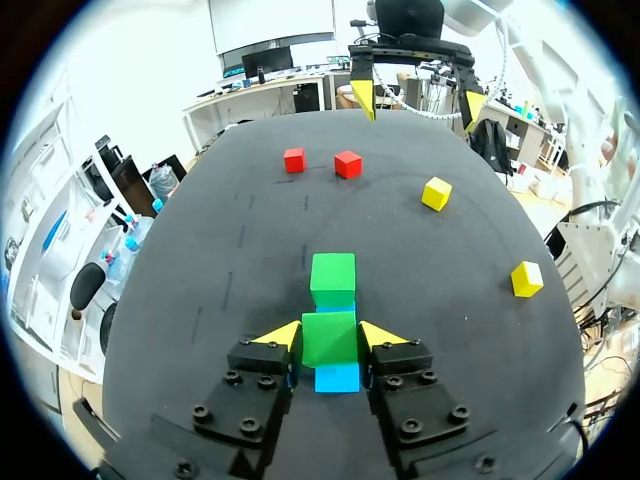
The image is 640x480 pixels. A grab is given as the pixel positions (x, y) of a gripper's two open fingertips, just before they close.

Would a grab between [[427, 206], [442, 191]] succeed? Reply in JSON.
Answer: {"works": true}

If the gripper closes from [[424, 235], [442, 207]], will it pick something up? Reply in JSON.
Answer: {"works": false, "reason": "finger_hits_object"}

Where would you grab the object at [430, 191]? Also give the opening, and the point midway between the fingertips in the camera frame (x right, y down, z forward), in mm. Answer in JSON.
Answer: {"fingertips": [[414, 200], [453, 196]], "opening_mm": 69, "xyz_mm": [148, -65, 264]}

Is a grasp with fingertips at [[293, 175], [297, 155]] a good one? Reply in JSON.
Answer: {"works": true}

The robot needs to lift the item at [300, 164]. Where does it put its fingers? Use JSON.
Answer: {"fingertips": [[281, 166], [311, 163]]}

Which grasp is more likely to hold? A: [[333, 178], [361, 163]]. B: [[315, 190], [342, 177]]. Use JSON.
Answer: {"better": "A", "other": "misses"}

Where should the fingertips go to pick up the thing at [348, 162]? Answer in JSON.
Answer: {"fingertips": [[329, 168], [365, 175]]}

